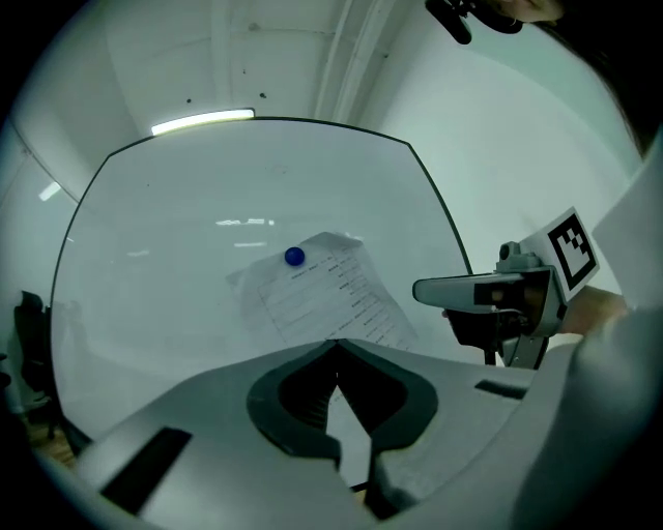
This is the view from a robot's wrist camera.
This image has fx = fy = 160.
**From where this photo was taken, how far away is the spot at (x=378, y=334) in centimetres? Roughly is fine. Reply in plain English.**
Approximately 23 cm.

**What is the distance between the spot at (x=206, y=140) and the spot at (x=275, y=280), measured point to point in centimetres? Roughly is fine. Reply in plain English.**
44 cm or so.

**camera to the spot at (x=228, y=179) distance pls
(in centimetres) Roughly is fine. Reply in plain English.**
The depth is 26 cm.

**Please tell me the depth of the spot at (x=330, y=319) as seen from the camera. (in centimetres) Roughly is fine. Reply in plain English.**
Roughly 22 cm from the viewpoint.

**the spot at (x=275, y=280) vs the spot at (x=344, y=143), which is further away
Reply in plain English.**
The spot at (x=344, y=143) is further.

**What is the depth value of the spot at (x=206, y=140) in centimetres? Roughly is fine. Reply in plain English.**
I'd say 28 cm.

